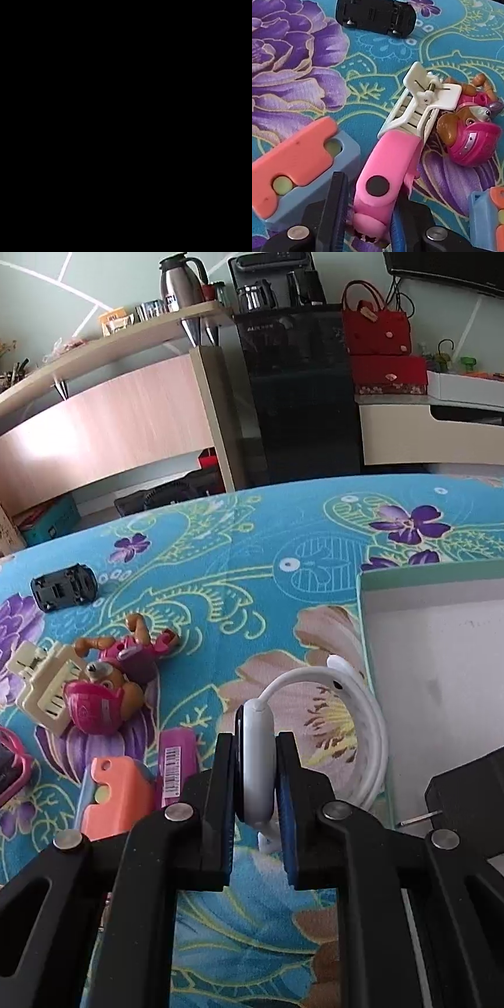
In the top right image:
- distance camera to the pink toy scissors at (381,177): 10.3 centimeters
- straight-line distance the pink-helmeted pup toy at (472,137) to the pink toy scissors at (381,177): 8.5 centimeters
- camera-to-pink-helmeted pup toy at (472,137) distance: 16.5 centimeters
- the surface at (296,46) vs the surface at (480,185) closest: The surface at (480,185)
